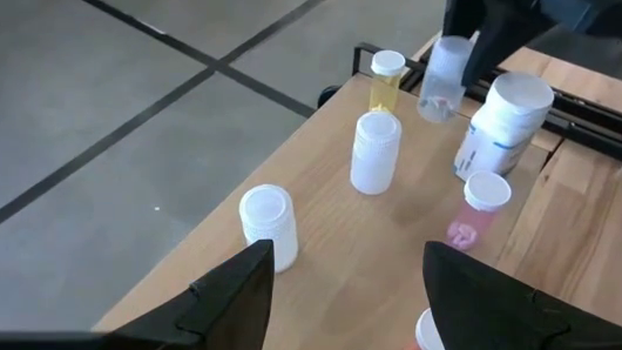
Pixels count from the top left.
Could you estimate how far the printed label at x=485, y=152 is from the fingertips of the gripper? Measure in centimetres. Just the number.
20.1
